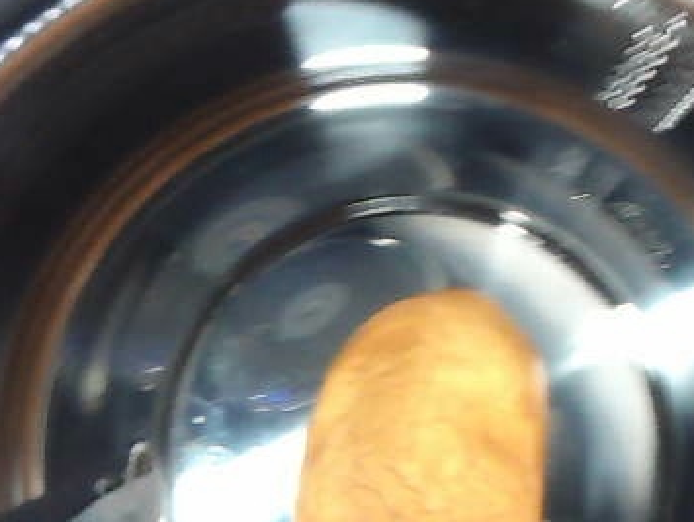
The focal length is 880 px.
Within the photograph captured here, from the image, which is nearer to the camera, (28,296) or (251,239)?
(28,296)

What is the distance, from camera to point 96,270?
220 mm

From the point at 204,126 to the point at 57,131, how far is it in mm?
38

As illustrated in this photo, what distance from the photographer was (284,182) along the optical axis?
231mm

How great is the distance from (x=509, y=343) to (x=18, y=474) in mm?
135

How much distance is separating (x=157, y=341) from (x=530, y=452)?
13.4 centimetres

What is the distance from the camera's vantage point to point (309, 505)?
116 mm

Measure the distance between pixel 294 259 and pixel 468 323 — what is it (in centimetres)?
11.7

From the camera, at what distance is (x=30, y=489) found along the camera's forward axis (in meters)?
0.216

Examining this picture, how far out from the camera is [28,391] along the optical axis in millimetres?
215

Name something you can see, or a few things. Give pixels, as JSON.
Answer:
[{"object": "potato", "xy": [413, 503]}]

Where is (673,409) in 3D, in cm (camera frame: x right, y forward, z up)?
(8.5, 22.0, -3.9)

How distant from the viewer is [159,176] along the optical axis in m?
0.219

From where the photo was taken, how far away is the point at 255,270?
239mm

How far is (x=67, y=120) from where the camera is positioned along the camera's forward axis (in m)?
0.187

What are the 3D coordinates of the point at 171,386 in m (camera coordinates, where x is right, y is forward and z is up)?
(-0.045, 0.236, -0.033)

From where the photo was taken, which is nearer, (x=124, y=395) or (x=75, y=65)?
(x=75, y=65)

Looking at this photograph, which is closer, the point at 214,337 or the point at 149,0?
the point at 149,0
